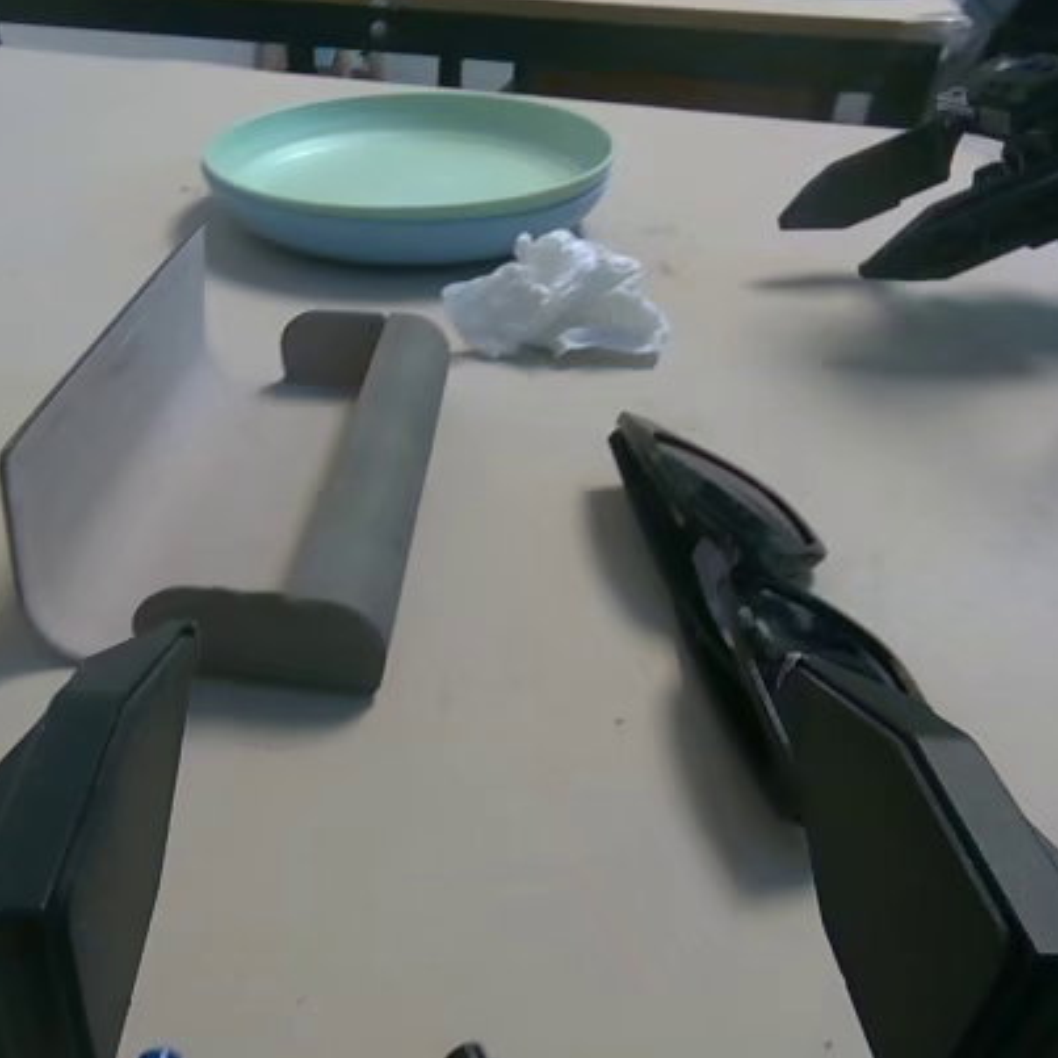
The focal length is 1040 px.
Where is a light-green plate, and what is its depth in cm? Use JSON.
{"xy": [416, 156], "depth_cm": 51.6}
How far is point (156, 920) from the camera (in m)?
0.189
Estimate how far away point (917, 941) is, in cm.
9.1
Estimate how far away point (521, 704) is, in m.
0.233
